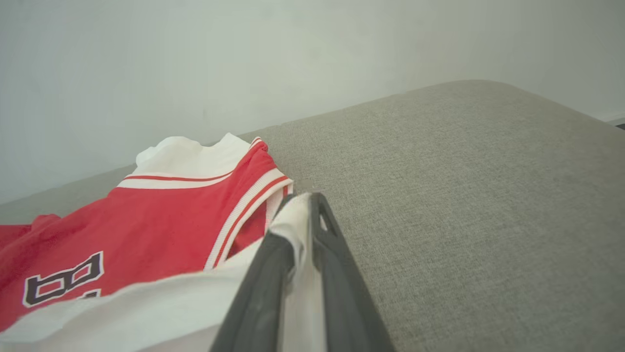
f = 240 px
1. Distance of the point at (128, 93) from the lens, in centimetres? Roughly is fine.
Approx. 43 cm.
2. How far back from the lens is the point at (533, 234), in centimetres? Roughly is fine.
Approx. 14 cm.
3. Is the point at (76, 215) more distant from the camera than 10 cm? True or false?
True.
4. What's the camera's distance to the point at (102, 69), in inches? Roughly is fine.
Approx. 16 in.
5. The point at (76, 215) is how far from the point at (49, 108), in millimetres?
Approx. 415 mm.
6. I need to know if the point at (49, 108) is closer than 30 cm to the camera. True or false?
False.
